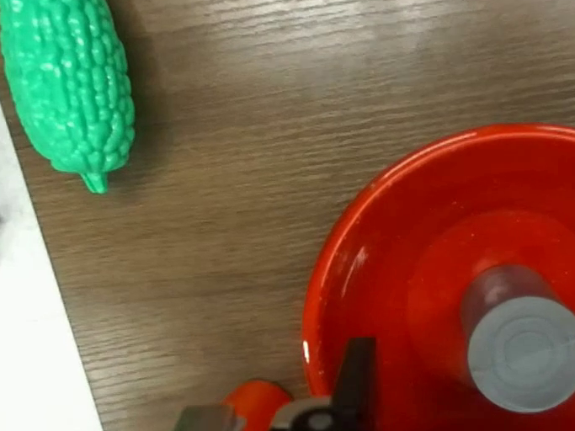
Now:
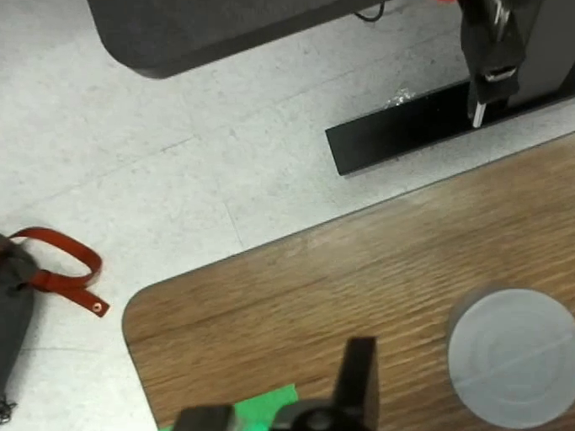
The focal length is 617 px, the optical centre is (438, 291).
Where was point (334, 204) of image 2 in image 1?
out of view
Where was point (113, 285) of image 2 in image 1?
hidden
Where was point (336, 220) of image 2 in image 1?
out of view
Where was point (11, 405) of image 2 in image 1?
out of view
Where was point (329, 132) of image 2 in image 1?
out of view
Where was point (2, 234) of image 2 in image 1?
out of view
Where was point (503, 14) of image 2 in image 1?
out of view
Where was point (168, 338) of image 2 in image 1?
out of view
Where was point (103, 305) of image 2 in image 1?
hidden
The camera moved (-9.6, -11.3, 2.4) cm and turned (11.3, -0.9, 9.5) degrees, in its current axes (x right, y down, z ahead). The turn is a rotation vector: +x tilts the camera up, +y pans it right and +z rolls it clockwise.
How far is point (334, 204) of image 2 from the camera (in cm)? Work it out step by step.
Same point in image 1: out of view, so can't triangulate
Estimated depth ≈ 94.6 cm
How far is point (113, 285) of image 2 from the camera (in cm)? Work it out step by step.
Same point in image 1: hidden, so can't triangulate
Estimated depth ≈ 95.8 cm
